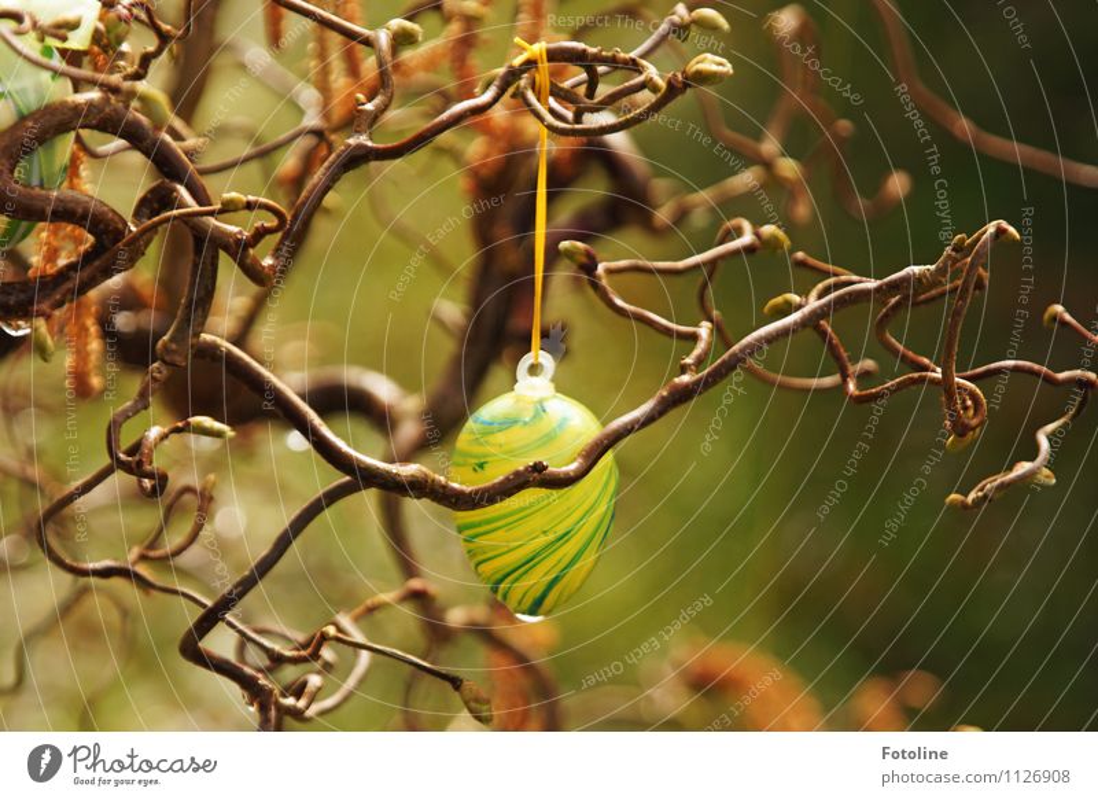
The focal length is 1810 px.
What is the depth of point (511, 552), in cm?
46.2
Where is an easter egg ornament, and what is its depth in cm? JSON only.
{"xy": [516, 437], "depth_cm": 45.7}
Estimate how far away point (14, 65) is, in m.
0.431
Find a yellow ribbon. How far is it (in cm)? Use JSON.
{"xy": [542, 183], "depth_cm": 46.9}
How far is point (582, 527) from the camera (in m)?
0.464
